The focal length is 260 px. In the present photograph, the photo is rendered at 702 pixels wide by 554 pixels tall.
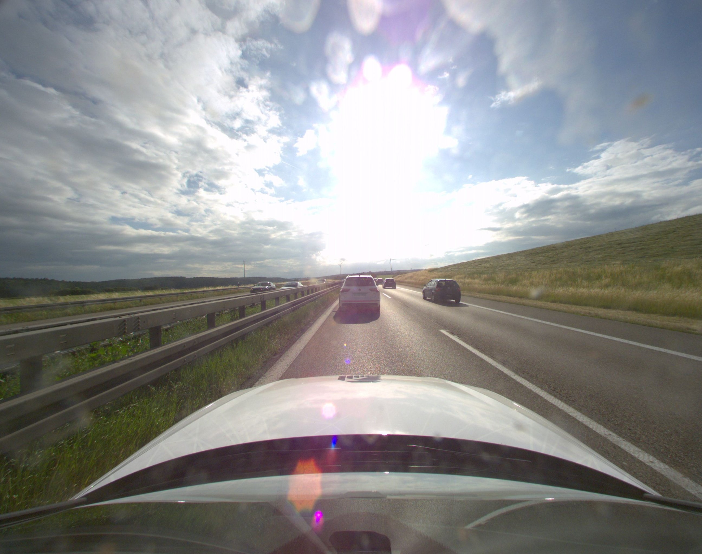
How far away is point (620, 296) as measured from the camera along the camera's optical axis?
1294 cm

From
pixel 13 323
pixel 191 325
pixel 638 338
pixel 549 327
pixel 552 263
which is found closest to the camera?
pixel 191 325

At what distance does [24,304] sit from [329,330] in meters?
18.1

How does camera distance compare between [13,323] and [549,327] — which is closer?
[549,327]

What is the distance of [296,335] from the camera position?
23.5 ft

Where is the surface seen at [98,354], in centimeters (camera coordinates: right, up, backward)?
(-296, -90, -303)

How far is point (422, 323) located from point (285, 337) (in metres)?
4.42

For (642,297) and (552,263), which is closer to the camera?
(642,297)

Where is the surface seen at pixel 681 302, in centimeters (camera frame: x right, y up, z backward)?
(1274, -104, -1029)

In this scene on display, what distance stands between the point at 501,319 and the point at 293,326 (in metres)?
7.10

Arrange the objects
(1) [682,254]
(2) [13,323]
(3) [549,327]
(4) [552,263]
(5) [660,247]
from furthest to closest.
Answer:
(4) [552,263] > (5) [660,247] > (1) [682,254] > (2) [13,323] > (3) [549,327]

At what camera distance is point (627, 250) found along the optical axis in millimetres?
40098

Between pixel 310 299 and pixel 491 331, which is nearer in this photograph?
pixel 491 331

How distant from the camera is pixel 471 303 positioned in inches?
584

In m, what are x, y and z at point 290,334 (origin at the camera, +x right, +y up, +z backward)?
(-1.79, -1.59, -7.16)

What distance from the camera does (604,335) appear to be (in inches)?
263

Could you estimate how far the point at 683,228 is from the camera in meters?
48.7

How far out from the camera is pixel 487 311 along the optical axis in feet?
37.7

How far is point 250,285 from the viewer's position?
4171 centimetres

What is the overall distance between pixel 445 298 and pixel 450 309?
3.17m

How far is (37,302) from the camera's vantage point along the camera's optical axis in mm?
14435

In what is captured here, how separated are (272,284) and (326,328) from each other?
26.3 metres

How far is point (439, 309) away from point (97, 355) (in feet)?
37.8
